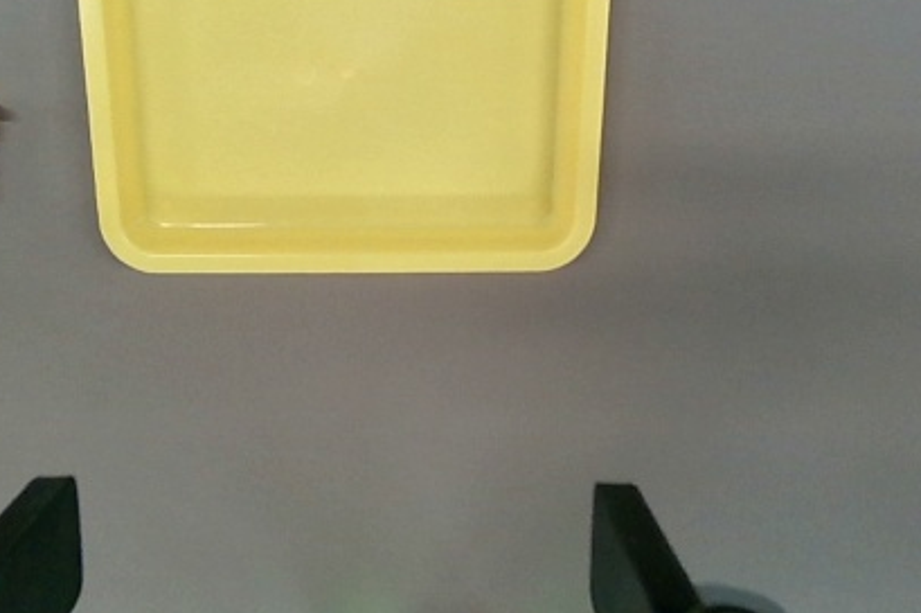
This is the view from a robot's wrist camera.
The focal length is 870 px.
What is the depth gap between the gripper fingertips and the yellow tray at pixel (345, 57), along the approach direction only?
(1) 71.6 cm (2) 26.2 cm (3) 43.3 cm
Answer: (3)
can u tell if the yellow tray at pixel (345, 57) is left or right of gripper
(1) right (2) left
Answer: (2)
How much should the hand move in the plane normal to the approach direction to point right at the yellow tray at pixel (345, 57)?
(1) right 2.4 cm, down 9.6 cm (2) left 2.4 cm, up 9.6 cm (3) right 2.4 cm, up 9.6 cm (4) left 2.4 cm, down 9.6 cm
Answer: (2)
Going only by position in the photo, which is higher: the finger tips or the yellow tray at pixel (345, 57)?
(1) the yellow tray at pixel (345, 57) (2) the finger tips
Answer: (1)
